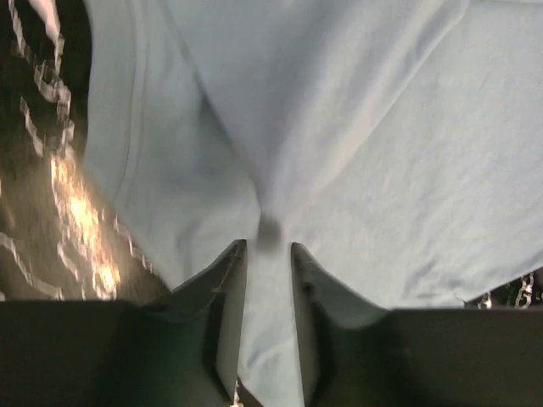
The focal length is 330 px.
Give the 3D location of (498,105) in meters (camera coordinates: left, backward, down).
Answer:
(-0.197, -0.285, -0.088)

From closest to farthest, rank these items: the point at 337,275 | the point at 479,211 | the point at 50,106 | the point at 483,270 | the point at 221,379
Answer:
the point at 221,379
the point at 50,106
the point at 337,275
the point at 479,211
the point at 483,270

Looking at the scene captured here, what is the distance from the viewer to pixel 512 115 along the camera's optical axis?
0.968ft

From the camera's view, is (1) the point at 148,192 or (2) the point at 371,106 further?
(2) the point at 371,106

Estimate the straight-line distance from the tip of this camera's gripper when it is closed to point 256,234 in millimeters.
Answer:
85

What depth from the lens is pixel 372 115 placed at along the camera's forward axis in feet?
0.794

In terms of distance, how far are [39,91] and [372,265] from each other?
0.259 m

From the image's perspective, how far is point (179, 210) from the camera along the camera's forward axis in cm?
20.9

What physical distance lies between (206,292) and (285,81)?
16.4 centimetres

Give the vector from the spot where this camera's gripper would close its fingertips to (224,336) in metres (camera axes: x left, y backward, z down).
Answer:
(0.010, 0.067, 0.013)

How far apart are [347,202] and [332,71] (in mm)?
95

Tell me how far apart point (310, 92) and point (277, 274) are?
13.2 cm

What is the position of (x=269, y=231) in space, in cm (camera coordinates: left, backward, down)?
(0.2, -23.7, 1.8)

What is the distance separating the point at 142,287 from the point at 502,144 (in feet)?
1.074

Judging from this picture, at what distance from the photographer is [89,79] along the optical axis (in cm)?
17.3

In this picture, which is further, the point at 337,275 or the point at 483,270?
the point at 483,270

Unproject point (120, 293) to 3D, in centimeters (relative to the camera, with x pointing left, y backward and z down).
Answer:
(9.7, -20.9, 5.6)

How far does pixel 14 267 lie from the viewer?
18.3 cm

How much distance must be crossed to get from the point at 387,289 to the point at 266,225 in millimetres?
138

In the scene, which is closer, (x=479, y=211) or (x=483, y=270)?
(x=479, y=211)

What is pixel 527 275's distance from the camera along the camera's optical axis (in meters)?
0.374

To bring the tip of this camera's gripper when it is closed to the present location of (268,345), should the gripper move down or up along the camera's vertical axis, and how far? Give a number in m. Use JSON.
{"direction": "down", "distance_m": 0.092}

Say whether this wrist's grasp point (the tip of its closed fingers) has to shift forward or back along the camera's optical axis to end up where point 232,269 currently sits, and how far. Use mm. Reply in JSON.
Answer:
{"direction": "back", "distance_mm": 43}

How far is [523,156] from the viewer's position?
1.035 feet

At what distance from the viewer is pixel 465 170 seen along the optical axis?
0.292 m

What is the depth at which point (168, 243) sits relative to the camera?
0.695 ft

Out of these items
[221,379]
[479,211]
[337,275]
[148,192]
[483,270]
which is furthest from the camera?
[483,270]
